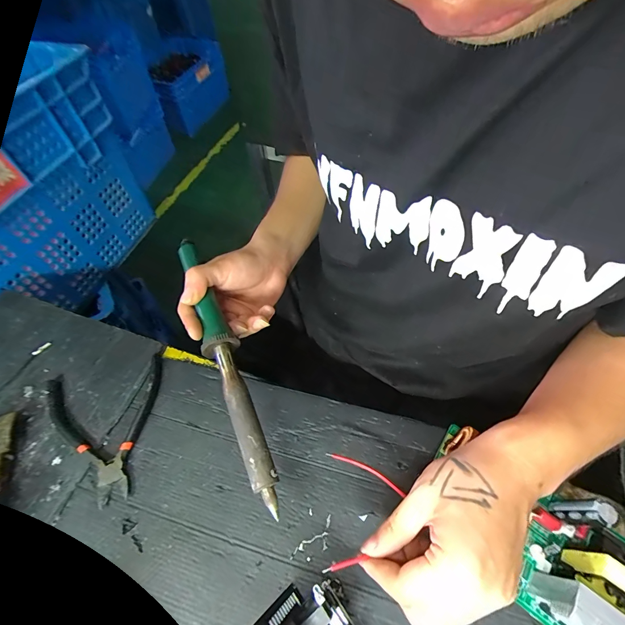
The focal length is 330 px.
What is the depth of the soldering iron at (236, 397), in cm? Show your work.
Edge pixels: (191, 242), (270, 512)
Actual size across the line of sight ≈ 24.8 cm
Size in pixels = √((270 − 191)² + (512 − 242)²) = 281 px
Depth = focal length × actual size / size in pixels = 330 × 24.8 / 281 = 29.1 cm
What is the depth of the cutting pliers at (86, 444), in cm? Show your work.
Edge pixels: (160, 355), (100, 506)
Actual size across the line of sight ≈ 17.2 cm
Size in pixels = √((160 − 100)² + (506 − 355)²) = 162 px
Depth = focal length × actual size / size in pixels = 330 × 17.2 / 162 = 35.0 cm
